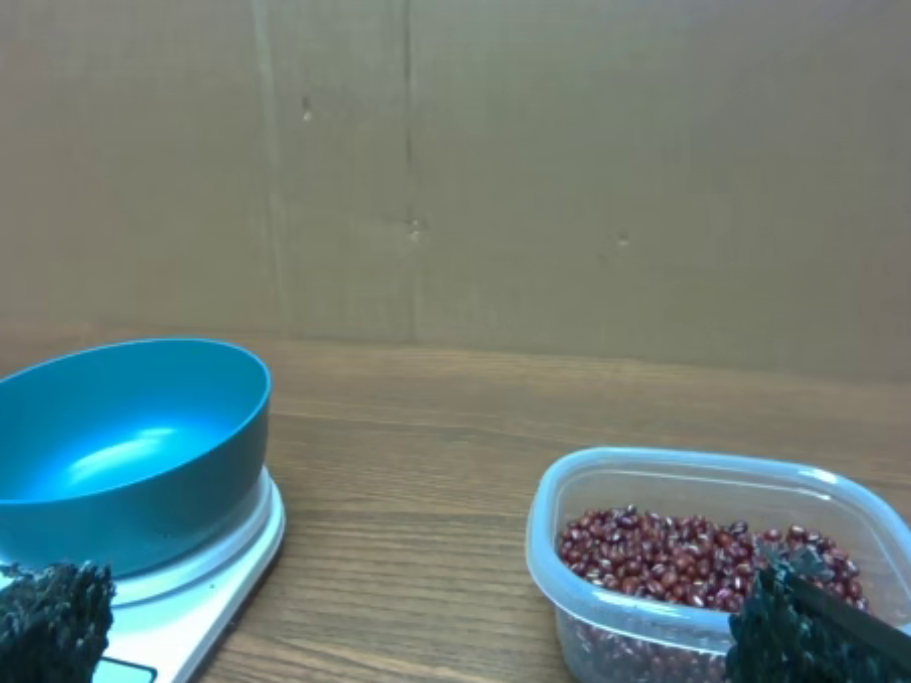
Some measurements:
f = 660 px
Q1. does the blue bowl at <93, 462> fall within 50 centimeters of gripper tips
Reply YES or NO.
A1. YES.

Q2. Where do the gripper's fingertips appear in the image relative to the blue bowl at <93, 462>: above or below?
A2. Below.

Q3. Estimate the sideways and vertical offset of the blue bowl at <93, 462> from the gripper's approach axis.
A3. Left: 20.7 centimeters, then down: 15.0 centimeters.

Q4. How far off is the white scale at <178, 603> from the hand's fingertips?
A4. 27.0 centimeters.

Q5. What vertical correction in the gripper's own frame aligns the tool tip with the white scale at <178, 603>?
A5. Down: 17.0 centimeters.

